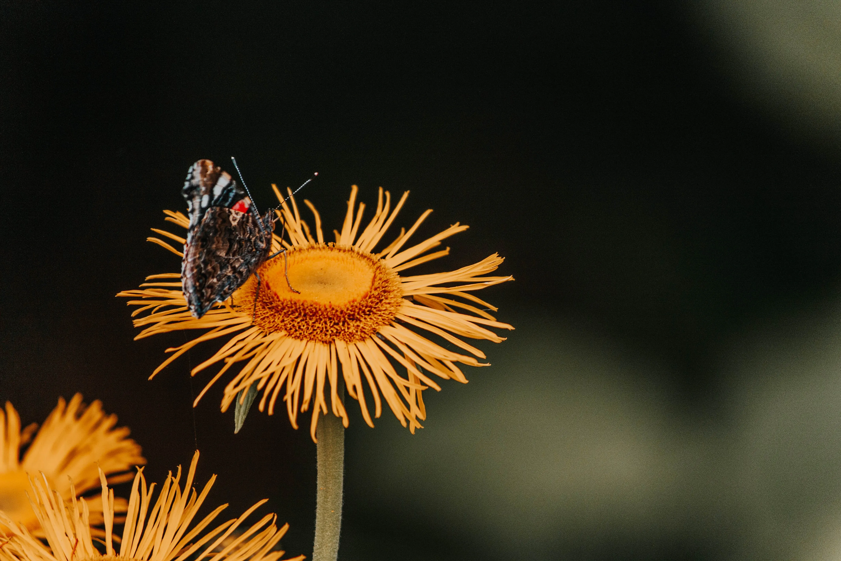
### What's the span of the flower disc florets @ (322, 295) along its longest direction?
~32 mm.

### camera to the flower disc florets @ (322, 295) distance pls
~144 mm.

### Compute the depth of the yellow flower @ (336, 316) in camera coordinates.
~142 mm.

